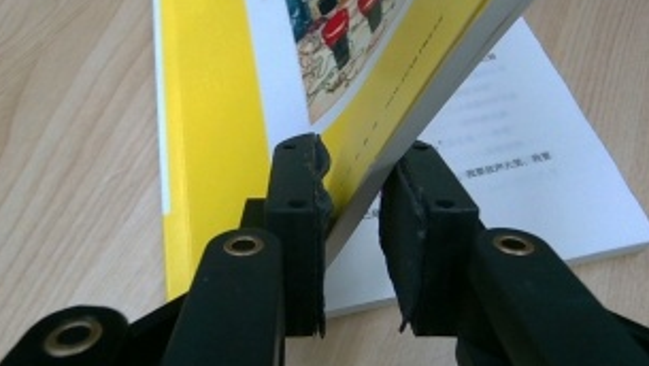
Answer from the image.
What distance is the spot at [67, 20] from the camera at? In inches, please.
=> Approx. 8.4 inches.
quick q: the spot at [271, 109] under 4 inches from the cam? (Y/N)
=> N.
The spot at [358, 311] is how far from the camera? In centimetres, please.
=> Approx. 14.2 centimetres.
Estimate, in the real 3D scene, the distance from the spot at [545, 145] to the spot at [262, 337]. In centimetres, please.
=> Approx. 14.5 centimetres.
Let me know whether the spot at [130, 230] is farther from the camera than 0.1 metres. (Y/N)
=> Y.
